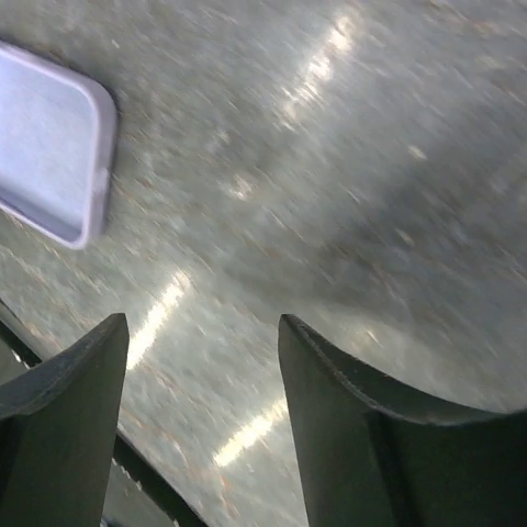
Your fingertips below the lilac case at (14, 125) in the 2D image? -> Yes.
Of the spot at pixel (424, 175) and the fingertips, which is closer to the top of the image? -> The spot at pixel (424, 175) is closer to the top edge than the fingertips.
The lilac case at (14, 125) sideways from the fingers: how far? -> Centering the tool tip on the lilac case at (14, 125) calls for a sideways translation of 91 mm to the left.
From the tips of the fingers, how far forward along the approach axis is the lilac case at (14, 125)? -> The forward distance from the fingertips along the approach axis to the lilac case at (14, 125) is 104 mm.
